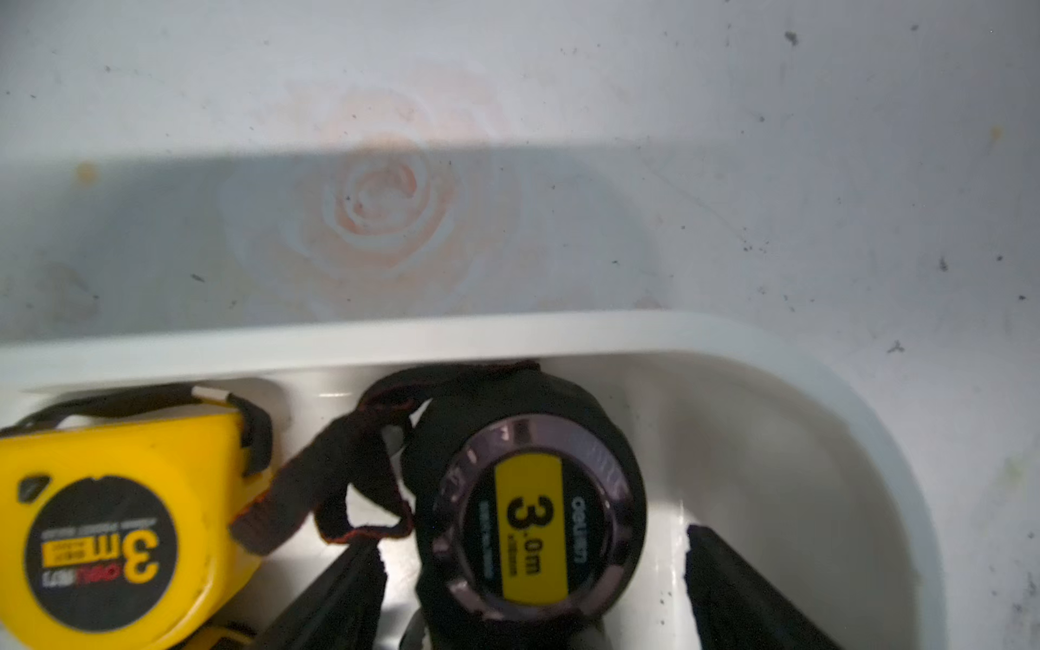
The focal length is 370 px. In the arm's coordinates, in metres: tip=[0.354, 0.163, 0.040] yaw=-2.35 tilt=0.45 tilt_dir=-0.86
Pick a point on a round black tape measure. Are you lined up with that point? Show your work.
Round black tape measure: at (535, 506)
Going straight down, the gripper lands at: (523, 541)
Error right in the picture ≈ 0.002 m
Error up in the picture ≈ 0.014 m
Picture right, in the arm's axes = (cos(yaw), sin(yaw)) = (cos(-2.35), sin(-2.35)) = (-0.703, -0.711)
Picture up, in the arm's axes = (-sin(yaw), cos(yaw)) = (0.711, -0.703)
Move = error right × picture right + error up × picture up = 0.002 × (-0.703, -0.711) + 0.014 × (0.711, -0.703) = (0.009, -0.011) m
Goal = tip + move = (0.354, 0.163) + (0.009, -0.011) = (0.363, 0.152) m
Distance to move = √(0.009² + (-0.011)²) = 0.014 m
Lined up (within 0.02 m)? 0.014 < 0.02, so yes
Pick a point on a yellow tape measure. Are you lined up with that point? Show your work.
Yellow tape measure: at (112, 506)
Going straight down, the gripper lands at: (523, 541)
Error right in the picture ≈ -0.100 m
Error up in the picture ≈ 0.011 m
Picture right, in the arm's axes = (cos(yaw), sin(yaw)) = (cos(-2.35), sin(-2.35)) = (-0.703, -0.711)
Picture up, in the arm's axes = (-sin(yaw), cos(yaw)) = (0.711, -0.703)
Move = error right × picture right + error up × picture up = -0.100 × (-0.703, -0.711) + 0.011 × (0.711, -0.703) = (0.078, 0.063) m
Goal = tip + move = (0.354, 0.163) + (0.078, 0.063) = (0.432, 0.226) m
Distance to move = √(0.078² + 0.063²) = 0.100 m
Lined up (within 0.02 m)? 0.100 ≥ 0.02, so no
